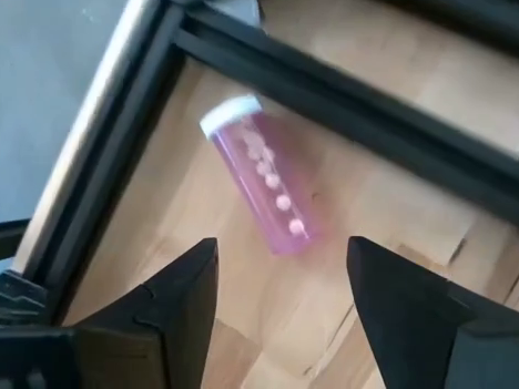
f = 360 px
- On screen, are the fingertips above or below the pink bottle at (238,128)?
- Below
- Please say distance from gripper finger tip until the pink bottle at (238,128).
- Approximately 6.9 cm
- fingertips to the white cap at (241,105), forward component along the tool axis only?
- Approximately 5.1 cm
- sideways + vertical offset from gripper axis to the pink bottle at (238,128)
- Left 1.7 cm and up 2.5 cm
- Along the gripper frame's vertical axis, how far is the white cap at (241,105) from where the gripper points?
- Up 3.6 cm
